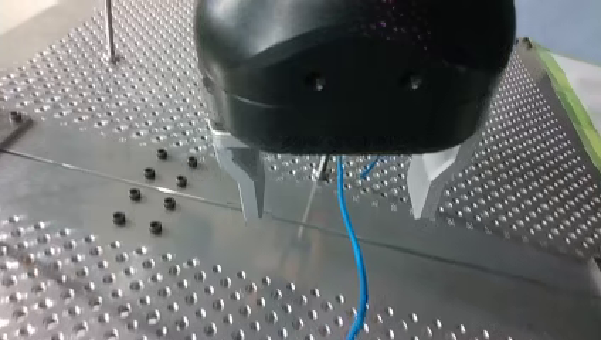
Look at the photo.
[request] When you look at this photo, can you tell me which of the two, point column 496, row 325 or point column 145, row 65, is positioned farther away from the camera that took it?
[A] point column 496, row 325
[B] point column 145, row 65
[reply] [B] point column 145, row 65
[request] How far do you reckon point column 4, row 38 is from point column 248, row 298?
[A] 124.4 cm
[B] 204.9 cm
[C] 75.5 cm
[D] 45.8 cm
[reply] [D] 45.8 cm
[request] Which sits closer to the camera, point column 111, row 224 or point column 362, row 200, in this frame?
[A] point column 111, row 224
[B] point column 362, row 200
[reply] [A] point column 111, row 224
[request] What is the distance between the camera and point column 427, row 264?
[A] 39.2 cm
[B] 79.4 cm
[reply] [A] 39.2 cm
